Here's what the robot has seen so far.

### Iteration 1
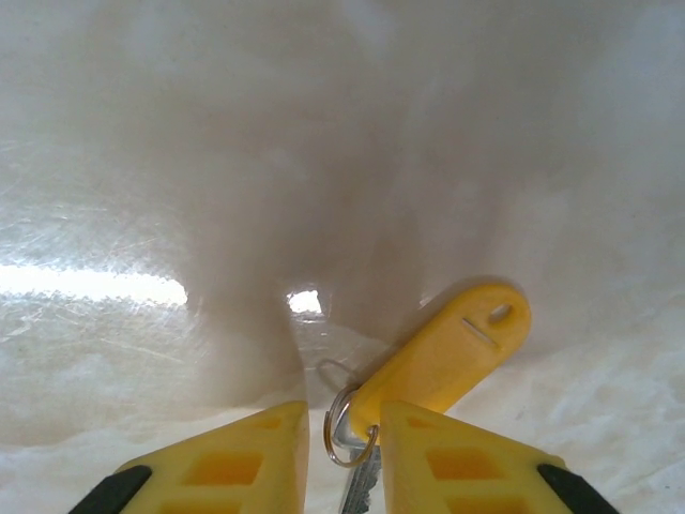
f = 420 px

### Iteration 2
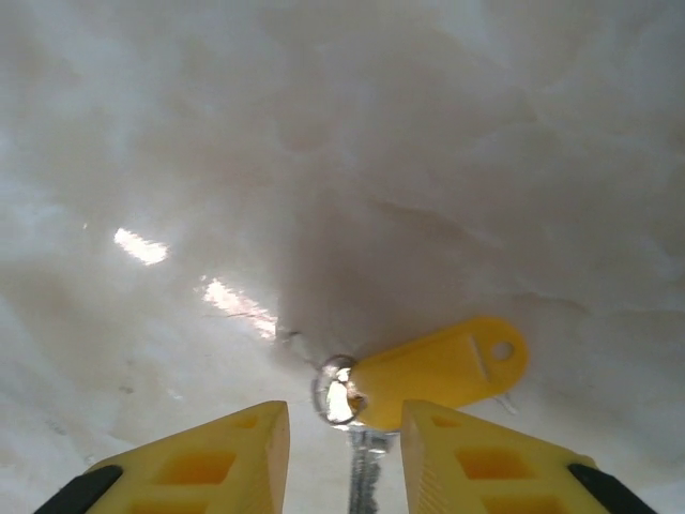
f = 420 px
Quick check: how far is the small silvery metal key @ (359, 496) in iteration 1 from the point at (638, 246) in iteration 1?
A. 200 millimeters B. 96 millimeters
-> B
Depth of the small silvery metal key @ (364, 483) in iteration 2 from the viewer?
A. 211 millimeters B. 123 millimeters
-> B
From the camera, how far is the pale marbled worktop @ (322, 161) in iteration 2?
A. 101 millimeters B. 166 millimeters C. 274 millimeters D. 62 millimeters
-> A
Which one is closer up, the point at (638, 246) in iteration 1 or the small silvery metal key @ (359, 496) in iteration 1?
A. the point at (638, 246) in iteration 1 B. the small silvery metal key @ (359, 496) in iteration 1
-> A
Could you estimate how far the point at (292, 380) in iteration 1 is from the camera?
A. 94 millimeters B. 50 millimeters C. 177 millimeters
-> A
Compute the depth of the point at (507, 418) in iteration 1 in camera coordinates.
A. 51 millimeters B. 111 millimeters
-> B
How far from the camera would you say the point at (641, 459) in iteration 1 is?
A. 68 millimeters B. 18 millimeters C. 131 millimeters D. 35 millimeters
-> C
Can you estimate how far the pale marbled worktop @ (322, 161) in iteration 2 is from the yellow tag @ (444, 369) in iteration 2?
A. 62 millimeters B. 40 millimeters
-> A
